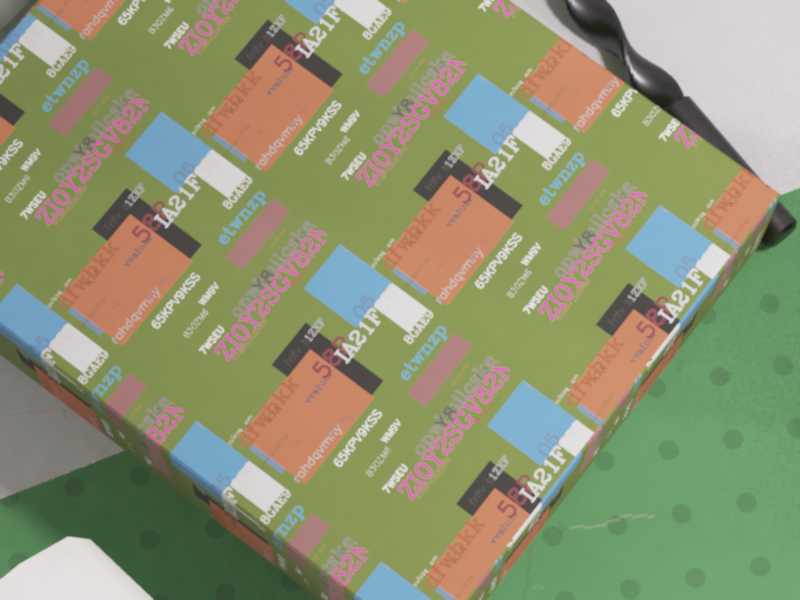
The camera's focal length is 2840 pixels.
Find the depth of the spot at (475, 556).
Depth: 31.5 in.
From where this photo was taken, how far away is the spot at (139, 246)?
The depth is 32.4 in.
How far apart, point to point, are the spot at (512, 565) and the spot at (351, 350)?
It's about 3.5 in.
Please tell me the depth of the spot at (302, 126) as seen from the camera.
It's about 32.8 in away.
